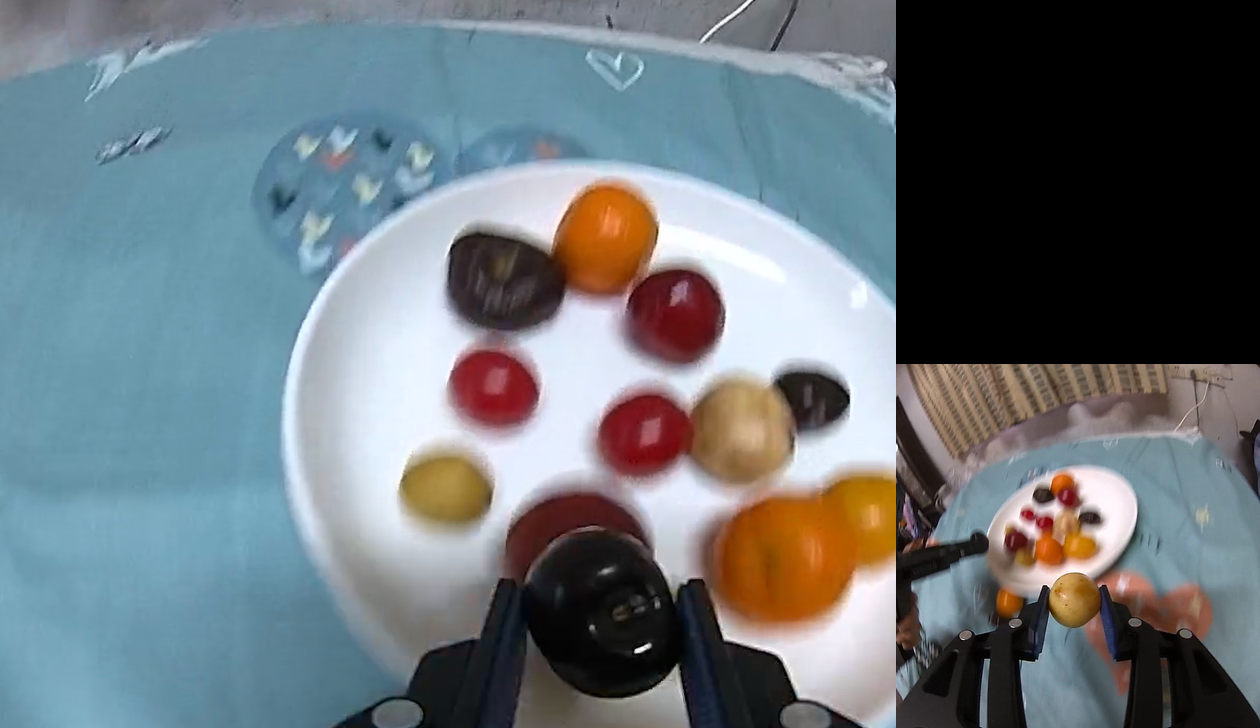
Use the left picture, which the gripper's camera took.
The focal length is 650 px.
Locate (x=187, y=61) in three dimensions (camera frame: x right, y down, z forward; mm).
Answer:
(-194, -213, 396)

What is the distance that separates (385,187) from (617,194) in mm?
113

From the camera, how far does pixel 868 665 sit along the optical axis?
0.156 meters

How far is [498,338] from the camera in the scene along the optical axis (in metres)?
0.249

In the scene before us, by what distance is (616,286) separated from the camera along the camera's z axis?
253 millimetres

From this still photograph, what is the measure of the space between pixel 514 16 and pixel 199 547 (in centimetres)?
91.9

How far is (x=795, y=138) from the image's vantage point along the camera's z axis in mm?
369

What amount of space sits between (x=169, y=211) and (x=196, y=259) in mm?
40

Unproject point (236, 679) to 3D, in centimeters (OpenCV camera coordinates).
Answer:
(-6.8, 9.0, 17.0)

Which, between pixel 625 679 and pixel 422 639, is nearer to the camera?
pixel 625 679

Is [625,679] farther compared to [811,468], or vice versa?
[811,468]

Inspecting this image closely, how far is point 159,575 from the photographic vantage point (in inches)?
7.41

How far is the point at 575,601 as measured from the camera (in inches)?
4.01

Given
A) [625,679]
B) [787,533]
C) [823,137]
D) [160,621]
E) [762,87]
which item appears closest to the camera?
[625,679]

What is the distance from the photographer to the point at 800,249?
0.859ft

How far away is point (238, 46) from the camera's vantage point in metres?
0.407

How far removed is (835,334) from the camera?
0.248m

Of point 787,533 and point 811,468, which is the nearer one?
point 787,533

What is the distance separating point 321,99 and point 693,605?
34.0cm

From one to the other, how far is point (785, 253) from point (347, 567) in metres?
0.232

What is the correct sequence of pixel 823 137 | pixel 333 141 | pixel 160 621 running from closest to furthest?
pixel 160 621
pixel 333 141
pixel 823 137

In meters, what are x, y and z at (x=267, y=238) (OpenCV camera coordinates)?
(-0.083, -0.056, 0.279)

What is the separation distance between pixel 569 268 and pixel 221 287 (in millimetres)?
145
